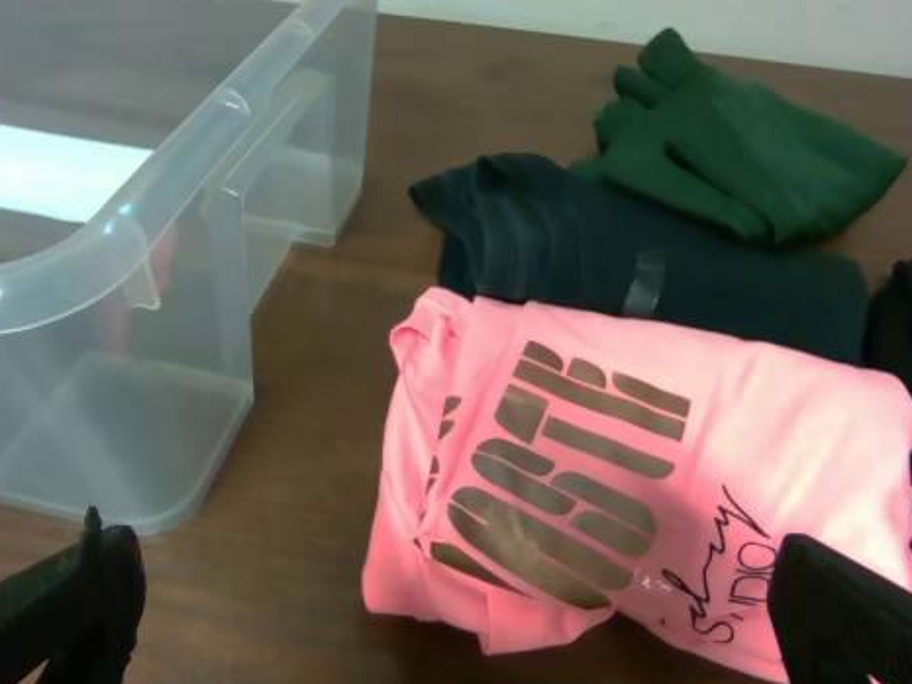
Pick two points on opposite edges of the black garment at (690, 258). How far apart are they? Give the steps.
True size ~ 20.8 cm
Edges: (422, 212), (865, 289)
Size in the image = sqrt((865 - 422)**2 + (289 - 212)**2) = 450 px
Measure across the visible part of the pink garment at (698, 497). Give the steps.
True size ~ 16.6 cm
Edges: (382, 461), (910, 522)
Size in the image = sqrt((910 - 382)**2 + (522 - 461)**2) = 532 px
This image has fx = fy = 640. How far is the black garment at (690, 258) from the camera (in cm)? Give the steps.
Depth = focal length * true size / size in the image = 640 * 20.8 / 450 = 29.6 cm
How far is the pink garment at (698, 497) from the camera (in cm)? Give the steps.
Depth = focal length * true size / size in the image = 640 * 16.6 / 532 = 20.0 cm
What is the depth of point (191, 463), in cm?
22.9
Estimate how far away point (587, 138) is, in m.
0.436
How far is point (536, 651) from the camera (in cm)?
21.1
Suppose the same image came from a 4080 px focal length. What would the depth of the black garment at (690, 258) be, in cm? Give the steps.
Depth = focal length * true size / size in the image = 4080 * 20.8 / 450 = 188.6 cm
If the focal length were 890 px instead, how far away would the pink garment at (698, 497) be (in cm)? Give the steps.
Depth = focal length * true size / size in the image = 890 * 16.6 / 532 = 27.8 cm
